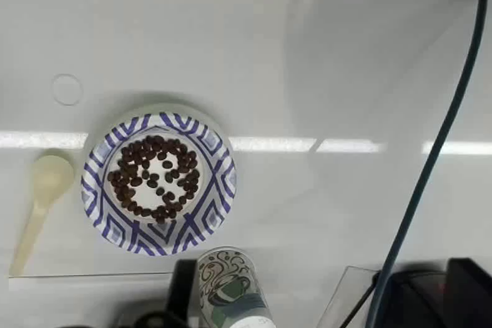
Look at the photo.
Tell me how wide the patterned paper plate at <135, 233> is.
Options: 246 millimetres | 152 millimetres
152 millimetres
